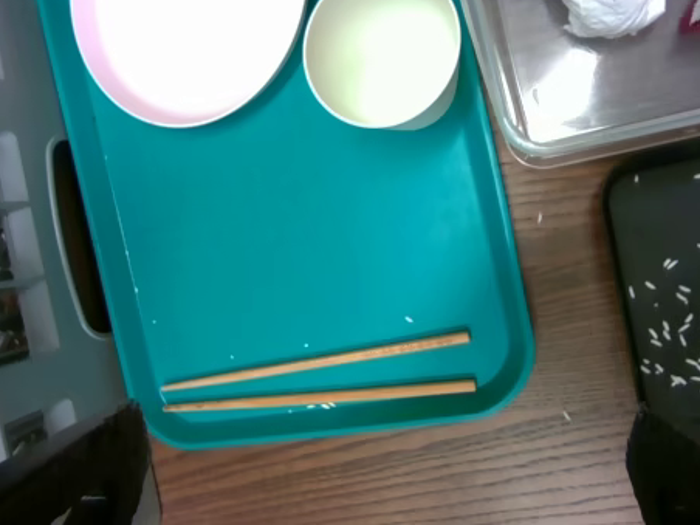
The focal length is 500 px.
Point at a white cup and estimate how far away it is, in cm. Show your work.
Pixel: (384, 34)
Edges: (304, 48), (459, 48)
Size in the image = 459 − 304 = 155 px
True size ≈ 7.5 cm
Depth = focal length × true size / size in the image = 500 × 7.5 / 155 = 24.2 cm
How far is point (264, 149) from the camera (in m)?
0.35
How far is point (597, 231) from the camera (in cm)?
29.9
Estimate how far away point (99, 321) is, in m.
0.38
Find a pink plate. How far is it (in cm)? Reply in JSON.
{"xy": [185, 30], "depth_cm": 35.5}
